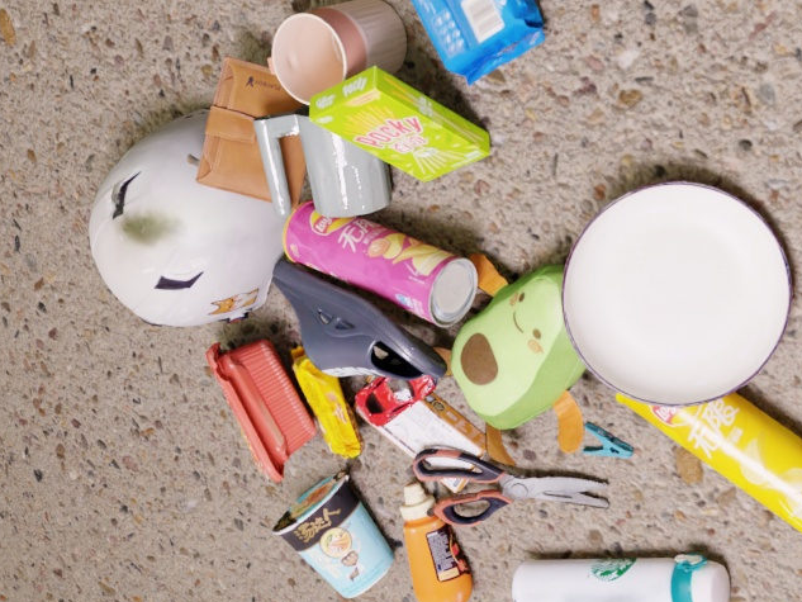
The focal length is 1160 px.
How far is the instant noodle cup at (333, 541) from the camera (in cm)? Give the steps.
Edges: (301, 495), (383, 576)
Real size ≈ 13.6 cm
Size in pixels = √((383 - 301)² + (576 - 495)²) = 115 px
Distance = focal length × real size / size in pixels = 1160 × 13.6 / 115 = 137.2 cm
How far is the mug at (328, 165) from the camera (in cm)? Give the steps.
Edges: (263, 166), (388, 167)
Real size ≈ 12.3 cm
Size in pixels = √((388 - 263)² + (167 - 166)²) = 125 px
Distance = focal length × real size / size in pixels = 1160 × 12.3 / 125 = 114.1 cm
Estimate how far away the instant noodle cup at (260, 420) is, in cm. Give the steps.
Edges: (215, 343), (281, 480)
Real size ≈ 17.2 cm
Size in pixels = √((281 - 215)² + (480 - 343)²) = 152 px
Distance = focal length × real size / size in pixels = 1160 × 17.2 / 152 = 131.3 cm
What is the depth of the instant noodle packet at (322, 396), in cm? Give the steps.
Edges: (299, 346), (352, 459)
Real size ≈ 14.0 cm
Size in pixels = √((352 - 299)² + (459 - 346)²) = 125 px
Distance = focal length × real size / size in pixels = 1160 × 14.0 / 125 = 129.9 cm
